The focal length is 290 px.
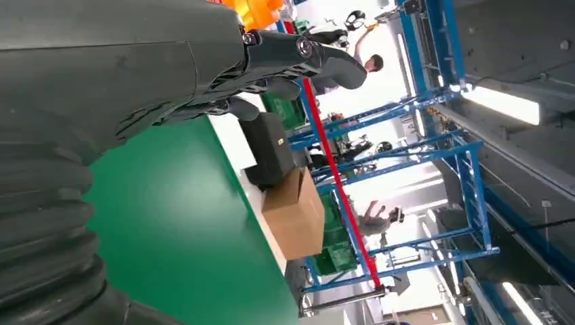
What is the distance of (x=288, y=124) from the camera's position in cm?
227.8
